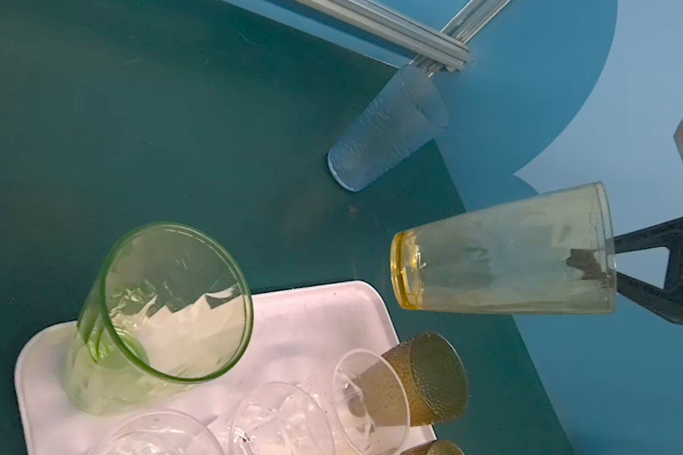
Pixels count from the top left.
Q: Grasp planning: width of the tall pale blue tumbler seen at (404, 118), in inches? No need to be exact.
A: 3 inches.
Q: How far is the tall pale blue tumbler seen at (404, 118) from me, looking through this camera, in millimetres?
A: 505 millimetres.
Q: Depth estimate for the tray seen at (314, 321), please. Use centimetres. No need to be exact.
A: 47 centimetres.
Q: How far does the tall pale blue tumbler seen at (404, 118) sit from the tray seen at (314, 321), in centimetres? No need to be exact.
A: 23 centimetres.
